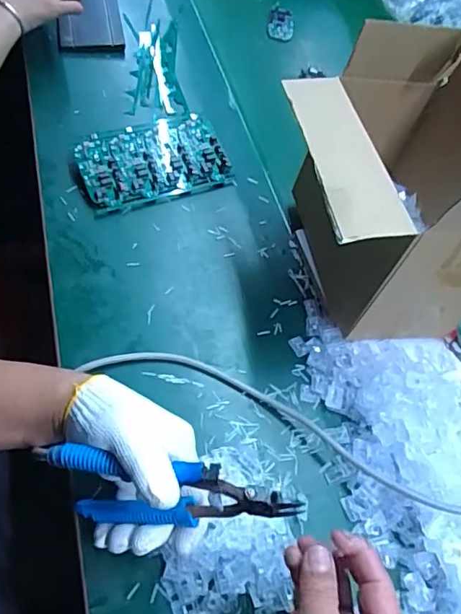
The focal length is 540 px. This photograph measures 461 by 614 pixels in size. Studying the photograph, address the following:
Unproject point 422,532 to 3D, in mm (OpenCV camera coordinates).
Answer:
(160, 190, 491)

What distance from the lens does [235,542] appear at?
1.493ft

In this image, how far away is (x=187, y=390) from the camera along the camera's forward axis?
53.9 cm

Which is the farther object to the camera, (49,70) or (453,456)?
(49,70)

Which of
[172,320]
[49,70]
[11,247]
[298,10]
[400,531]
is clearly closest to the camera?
[400,531]

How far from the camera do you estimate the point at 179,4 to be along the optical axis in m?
0.871

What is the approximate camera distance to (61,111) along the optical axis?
69.2 cm

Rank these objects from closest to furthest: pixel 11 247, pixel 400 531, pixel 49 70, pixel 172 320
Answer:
1. pixel 400 531
2. pixel 172 320
3. pixel 49 70
4. pixel 11 247

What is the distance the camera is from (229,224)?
0.665 m

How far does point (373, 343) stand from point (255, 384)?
5.47 inches

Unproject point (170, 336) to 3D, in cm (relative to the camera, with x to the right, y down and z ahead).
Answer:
(-6.5, 3.0, 56.5)

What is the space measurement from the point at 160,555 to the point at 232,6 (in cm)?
94.0

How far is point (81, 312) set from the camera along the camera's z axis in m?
0.559

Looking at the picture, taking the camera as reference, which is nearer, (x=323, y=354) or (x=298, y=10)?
(x=323, y=354)

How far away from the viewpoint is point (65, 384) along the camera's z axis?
43.9 cm

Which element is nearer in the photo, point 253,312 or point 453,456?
point 453,456

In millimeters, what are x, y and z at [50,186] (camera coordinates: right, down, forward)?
(-217, -144, 624)

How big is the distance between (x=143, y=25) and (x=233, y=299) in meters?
0.503

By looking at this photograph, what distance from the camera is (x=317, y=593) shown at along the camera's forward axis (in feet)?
1.246

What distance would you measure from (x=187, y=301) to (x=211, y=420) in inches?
5.33

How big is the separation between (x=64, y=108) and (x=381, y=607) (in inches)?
25.41

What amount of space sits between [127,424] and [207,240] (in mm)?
291

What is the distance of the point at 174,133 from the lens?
0.697 meters
